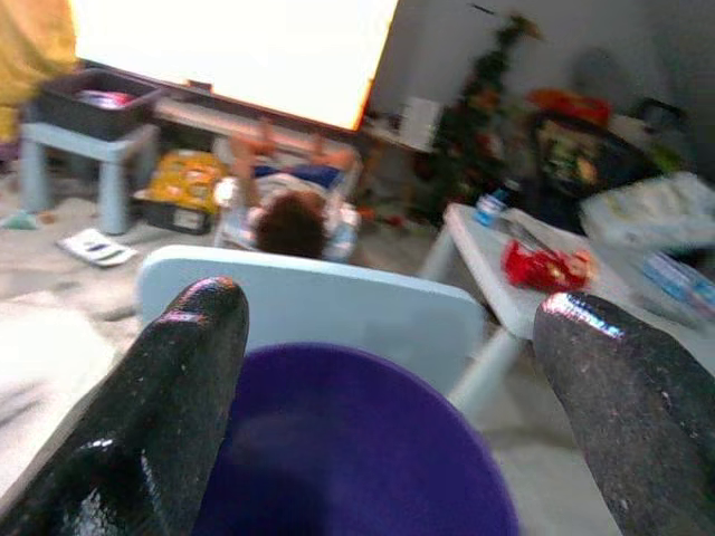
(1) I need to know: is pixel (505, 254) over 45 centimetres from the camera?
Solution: Yes
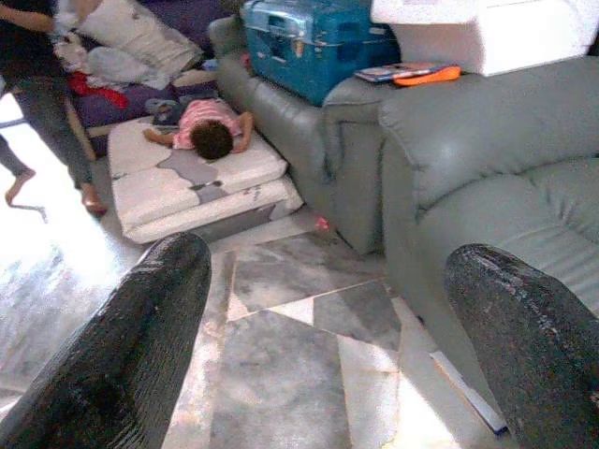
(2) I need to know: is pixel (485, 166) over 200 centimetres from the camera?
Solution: No
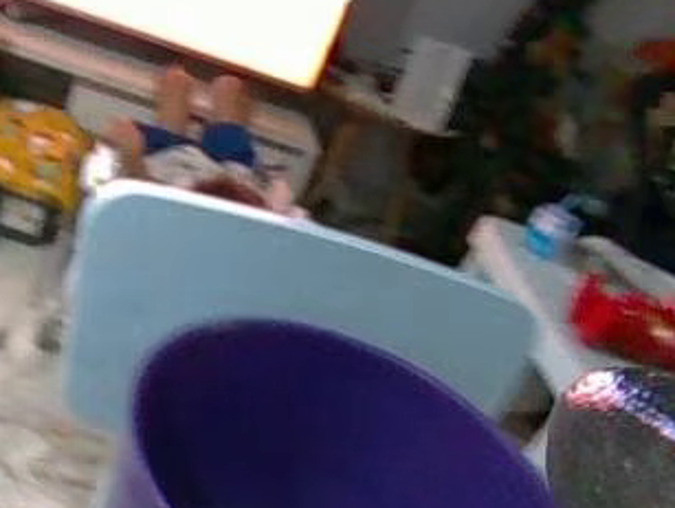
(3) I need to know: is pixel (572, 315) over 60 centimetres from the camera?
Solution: Yes
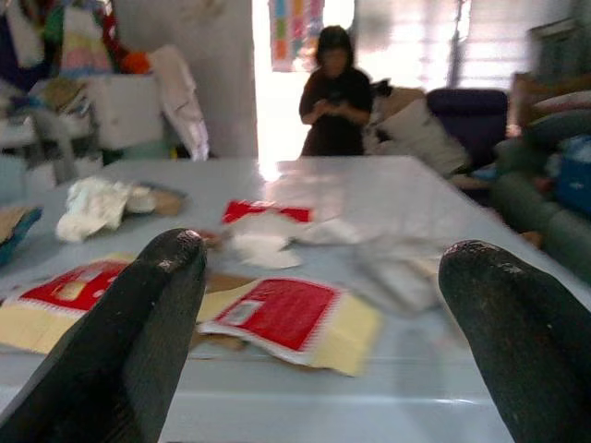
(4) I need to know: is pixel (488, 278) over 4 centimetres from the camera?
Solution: Yes
